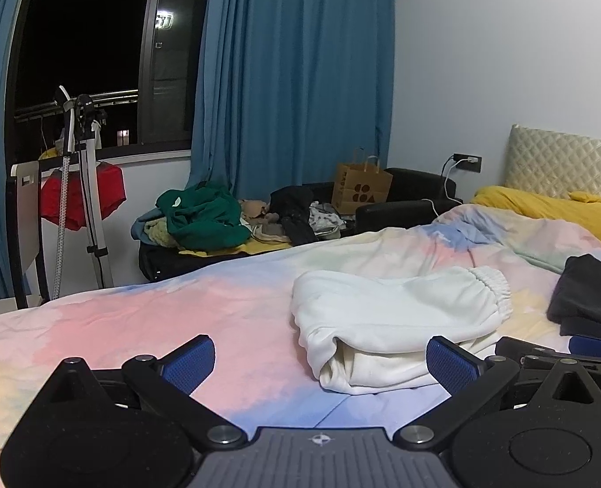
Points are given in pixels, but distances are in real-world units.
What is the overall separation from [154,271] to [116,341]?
887 millimetres

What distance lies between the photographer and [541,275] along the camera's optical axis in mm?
725

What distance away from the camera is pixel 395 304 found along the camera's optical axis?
49.0cm

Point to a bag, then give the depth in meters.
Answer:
(362, 188), 1.922 meters

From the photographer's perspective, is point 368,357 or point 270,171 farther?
point 270,171

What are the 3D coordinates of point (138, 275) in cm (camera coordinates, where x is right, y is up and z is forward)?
(-89.7, -16.7, 165.0)

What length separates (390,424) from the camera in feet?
1.140

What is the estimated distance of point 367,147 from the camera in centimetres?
218.5

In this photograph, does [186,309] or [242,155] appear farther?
[242,155]

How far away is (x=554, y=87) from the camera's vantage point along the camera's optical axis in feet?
3.591

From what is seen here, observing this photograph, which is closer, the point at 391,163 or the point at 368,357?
the point at 368,357

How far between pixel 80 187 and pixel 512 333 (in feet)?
4.795

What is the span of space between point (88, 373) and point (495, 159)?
184.8cm

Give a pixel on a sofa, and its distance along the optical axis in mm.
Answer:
(406,204), 1486 mm

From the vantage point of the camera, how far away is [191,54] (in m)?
1.603

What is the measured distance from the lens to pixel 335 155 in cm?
207.5

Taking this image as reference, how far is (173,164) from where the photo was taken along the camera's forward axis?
164.5 cm

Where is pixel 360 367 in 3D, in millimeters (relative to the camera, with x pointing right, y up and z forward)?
(79, -163, 405)

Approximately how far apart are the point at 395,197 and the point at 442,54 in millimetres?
989
